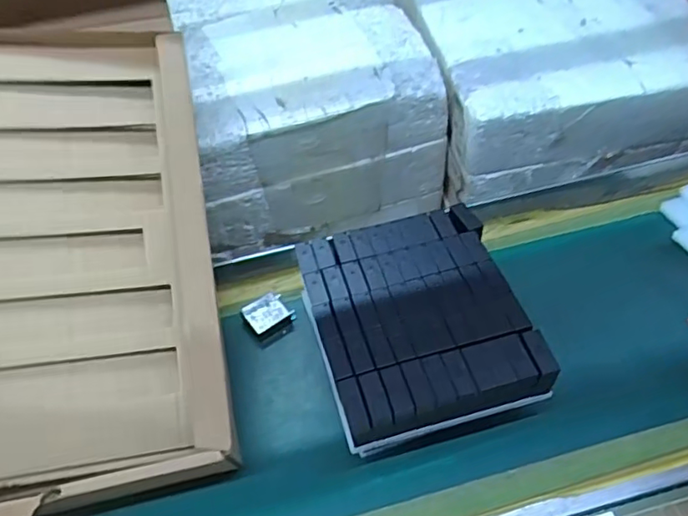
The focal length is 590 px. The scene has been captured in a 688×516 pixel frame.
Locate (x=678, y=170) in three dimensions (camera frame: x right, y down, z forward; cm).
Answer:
(25.0, -6.5, 44.0)

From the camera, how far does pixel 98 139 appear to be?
0.386 m

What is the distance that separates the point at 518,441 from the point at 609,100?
10.43 inches

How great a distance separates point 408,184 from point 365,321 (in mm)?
240

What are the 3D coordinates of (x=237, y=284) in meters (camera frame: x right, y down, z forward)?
(-0.075, 0.019, 0.416)

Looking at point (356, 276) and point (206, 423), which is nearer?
point (206, 423)

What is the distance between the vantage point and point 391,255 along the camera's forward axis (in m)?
0.340

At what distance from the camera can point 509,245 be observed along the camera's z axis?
0.438m

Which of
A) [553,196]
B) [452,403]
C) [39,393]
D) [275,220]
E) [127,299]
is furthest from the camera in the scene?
[275,220]

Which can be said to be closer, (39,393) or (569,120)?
(39,393)

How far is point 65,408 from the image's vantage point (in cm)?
31.0

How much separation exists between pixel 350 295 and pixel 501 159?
0.215 m

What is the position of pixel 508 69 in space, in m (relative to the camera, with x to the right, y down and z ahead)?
(0.130, -0.150, 0.467)

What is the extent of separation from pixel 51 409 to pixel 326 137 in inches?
10.37

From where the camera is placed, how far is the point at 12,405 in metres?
0.304

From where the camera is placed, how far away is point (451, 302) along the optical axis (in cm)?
31.2

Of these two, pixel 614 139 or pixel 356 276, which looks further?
pixel 614 139

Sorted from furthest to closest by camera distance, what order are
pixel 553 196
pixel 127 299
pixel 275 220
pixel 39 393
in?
1. pixel 275 220
2. pixel 553 196
3. pixel 127 299
4. pixel 39 393

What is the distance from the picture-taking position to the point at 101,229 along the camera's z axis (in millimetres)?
355

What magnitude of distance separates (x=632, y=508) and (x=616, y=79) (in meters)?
0.313

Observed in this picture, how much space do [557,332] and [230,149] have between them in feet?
0.877

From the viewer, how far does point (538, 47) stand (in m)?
0.481

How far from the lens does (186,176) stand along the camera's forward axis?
13.98 inches
